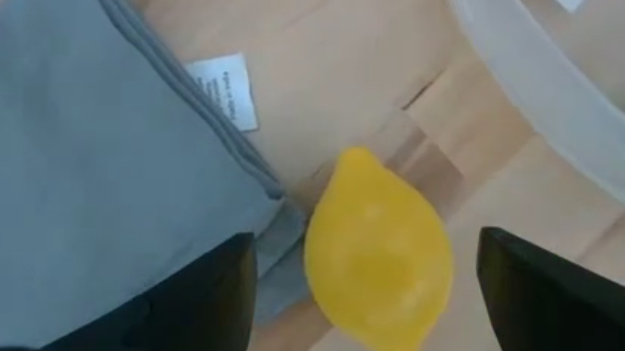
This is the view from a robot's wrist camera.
Q1. Dragging the grey-blue cloth near <46, 173> to the right in the image: toward the centre or away from the centre?
A1. toward the centre

Q2. Because of the grey-blue cloth near <46, 173>, which side of the frame is the safe lane, right or left?
A2. right

